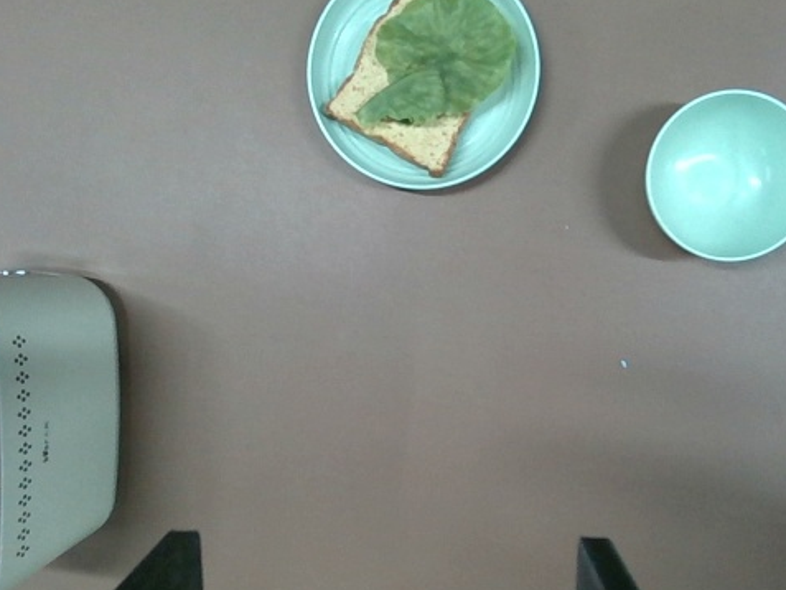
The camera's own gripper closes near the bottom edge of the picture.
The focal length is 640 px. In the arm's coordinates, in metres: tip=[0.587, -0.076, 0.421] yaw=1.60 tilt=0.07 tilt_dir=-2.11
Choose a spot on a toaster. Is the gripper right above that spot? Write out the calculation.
Toaster: pixel (5, 351)
Going straight down, the gripper lands at: (449, 375)
Error right in the picture: about -0.309 m
Error up in the picture: about 0.039 m
Picture right, in the arm's axes = (cos(yaw), sin(yaw)) = (cos(1.60), sin(1.60)) = (-0.029, 1.000)
Picture up, in the arm's axes = (-sin(yaw), cos(yaw)) = (-1.000, -0.029)
Move = error right * picture right + error up * picture up = -0.309 * (-0.029, 1.000) + 0.039 * (-1.000, -0.029) = (-0.030, -0.310) m
Goal = tip + move = (0.587, -0.076) + (-0.030, -0.310) = (0.557, -0.386) m
Distance to move = sqrt((-0.030)^2 + (-0.310)^2) = 0.311 m
Lined up (within 0.02 m)? 0.311 >= 0.02, so no
